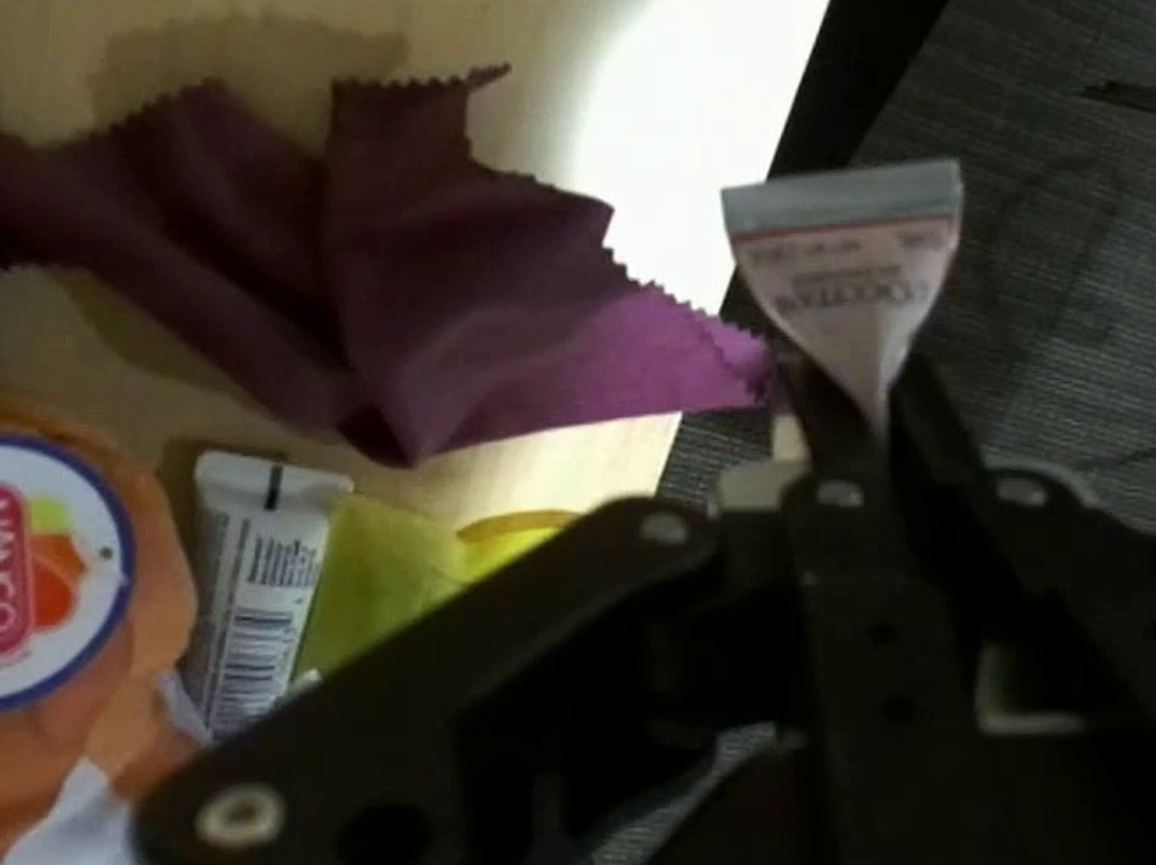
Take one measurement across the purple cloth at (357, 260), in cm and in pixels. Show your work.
Actual size ≈ 7.2 cm
Opposite edges: (349, 81), (367, 454)
Apparent size = √((367 - 349)² + (454 - 81)²) = 373 px
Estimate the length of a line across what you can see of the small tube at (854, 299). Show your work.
Actual size ≈ 3.0 cm
Opposite edges: (839, 172), (870, 422)
Apparent size = √((870 - 839)² + (422 - 172)²) = 252 px
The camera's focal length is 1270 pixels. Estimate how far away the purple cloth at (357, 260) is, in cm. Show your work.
Depth = focal length · actual size / apparent size = 1270 · 7.2 / 373 = 24.5 cm
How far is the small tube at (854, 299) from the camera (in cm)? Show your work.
Depth = focal length · actual size / apparent size = 1270 · 3.0 / 252 = 15.1 cm
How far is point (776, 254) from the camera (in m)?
0.155
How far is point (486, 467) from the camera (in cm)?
27.0
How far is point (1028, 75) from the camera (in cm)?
112.2
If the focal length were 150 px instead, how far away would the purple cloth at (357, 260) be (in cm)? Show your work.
Depth = focal length · actual size / apparent size = 150 · 7.2 / 373 = 2.9 cm
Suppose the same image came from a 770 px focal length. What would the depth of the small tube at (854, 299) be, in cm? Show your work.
Depth = focal length · actual size / apparent size = 770 · 3.0 / 252 = 9.2 cm
